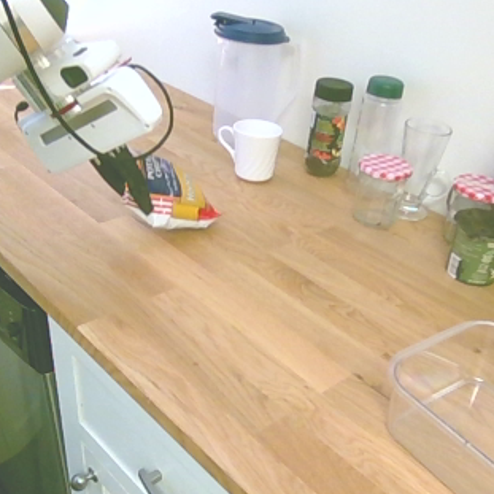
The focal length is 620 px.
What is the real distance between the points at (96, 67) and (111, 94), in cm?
3.2
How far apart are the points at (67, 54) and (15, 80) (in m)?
0.07
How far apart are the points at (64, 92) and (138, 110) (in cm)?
8.7
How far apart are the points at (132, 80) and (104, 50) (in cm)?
4.3
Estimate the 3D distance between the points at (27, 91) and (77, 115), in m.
0.06
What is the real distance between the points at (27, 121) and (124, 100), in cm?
16.5
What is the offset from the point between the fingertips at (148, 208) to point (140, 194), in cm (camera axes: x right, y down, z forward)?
-0.6, -1.4, -2.6
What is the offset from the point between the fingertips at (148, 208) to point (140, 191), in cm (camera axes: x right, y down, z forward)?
-0.6, -1.8, -2.6
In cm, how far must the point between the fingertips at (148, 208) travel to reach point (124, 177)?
5.7
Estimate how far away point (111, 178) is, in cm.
80.5
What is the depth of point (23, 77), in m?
0.70
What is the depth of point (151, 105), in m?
0.72
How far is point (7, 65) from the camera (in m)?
0.62
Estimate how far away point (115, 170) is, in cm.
79.3
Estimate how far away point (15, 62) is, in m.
0.62
